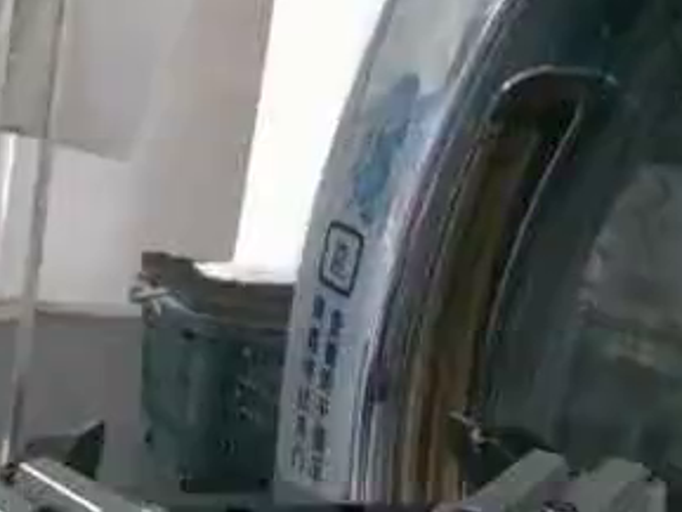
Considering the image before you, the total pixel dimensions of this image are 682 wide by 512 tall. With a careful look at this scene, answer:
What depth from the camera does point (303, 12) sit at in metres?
1.972

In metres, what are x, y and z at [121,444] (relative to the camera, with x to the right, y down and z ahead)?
(-0.448, 0.384, 1.550)

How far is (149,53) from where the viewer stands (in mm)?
1472

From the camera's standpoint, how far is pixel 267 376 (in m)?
1.377

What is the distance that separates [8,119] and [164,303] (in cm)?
41.4

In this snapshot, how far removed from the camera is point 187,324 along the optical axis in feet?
4.106

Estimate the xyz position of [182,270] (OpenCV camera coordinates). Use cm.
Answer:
(-28.4, 2.5, 137.2)

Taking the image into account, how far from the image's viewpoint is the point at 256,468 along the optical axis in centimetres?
142.0

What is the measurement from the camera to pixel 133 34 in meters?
1.435

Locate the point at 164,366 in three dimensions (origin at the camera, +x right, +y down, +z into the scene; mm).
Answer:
(-311, 194, 1344)

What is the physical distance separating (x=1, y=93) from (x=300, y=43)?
90.8cm

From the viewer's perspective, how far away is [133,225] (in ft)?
9.970

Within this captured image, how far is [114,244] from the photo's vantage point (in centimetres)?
301.0

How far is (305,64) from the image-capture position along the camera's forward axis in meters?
1.931
